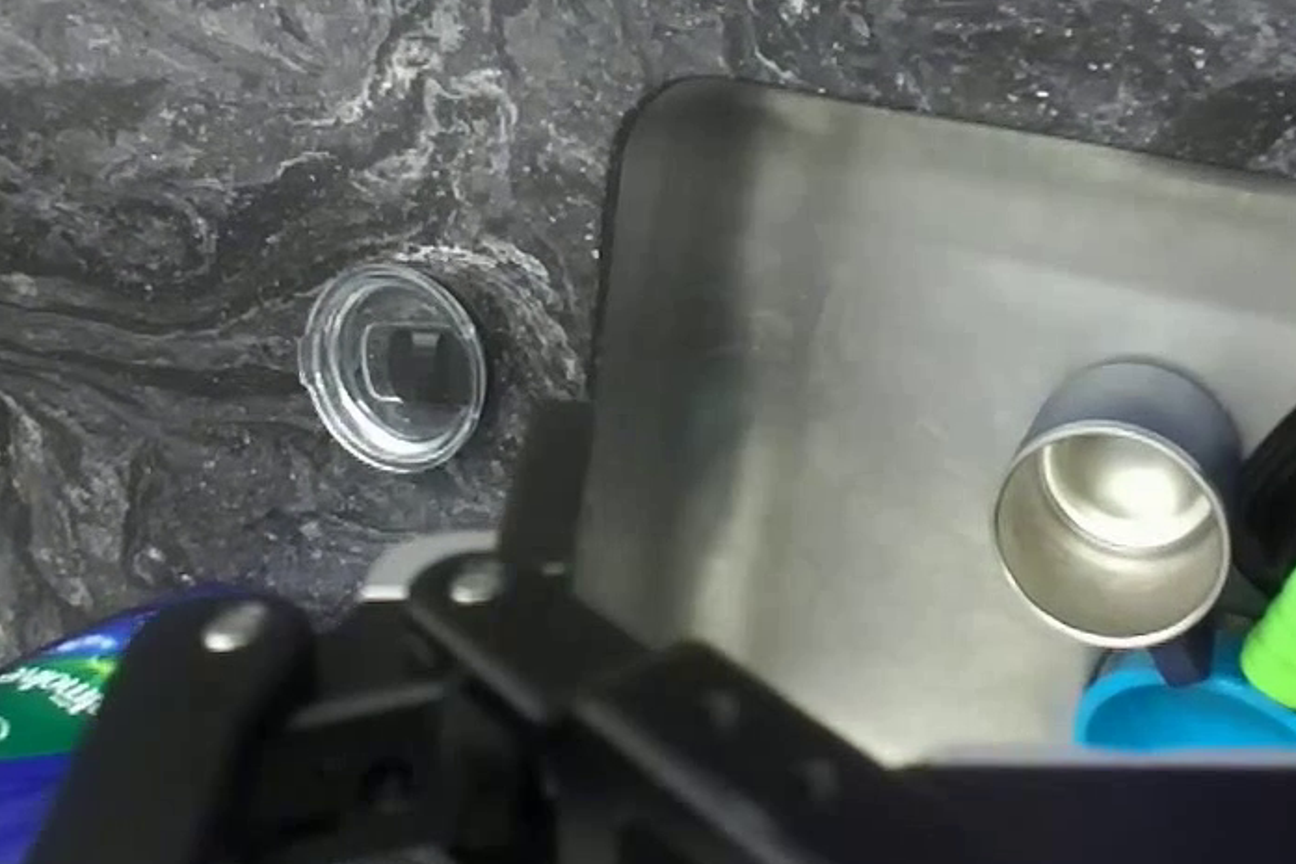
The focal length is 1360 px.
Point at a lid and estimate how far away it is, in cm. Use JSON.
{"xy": [391, 361], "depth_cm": 60.1}
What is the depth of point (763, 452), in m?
0.689
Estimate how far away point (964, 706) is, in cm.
68.0
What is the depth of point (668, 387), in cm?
63.8
